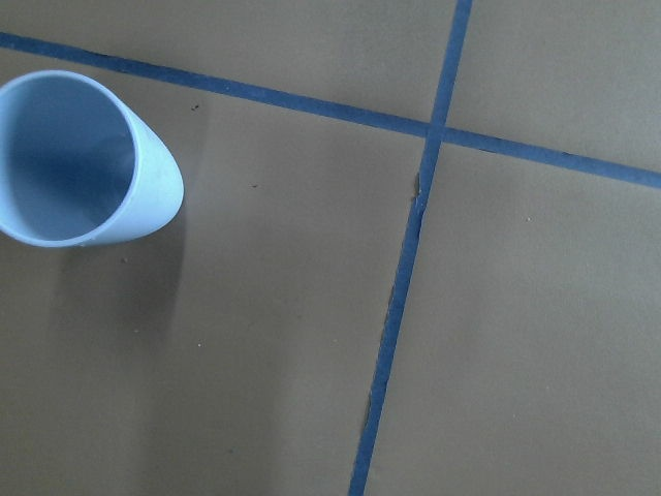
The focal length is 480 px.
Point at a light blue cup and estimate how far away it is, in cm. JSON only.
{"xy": [77, 159], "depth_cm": 28.5}
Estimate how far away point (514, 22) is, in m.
0.316
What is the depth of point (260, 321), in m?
0.318
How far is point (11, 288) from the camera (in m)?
0.317
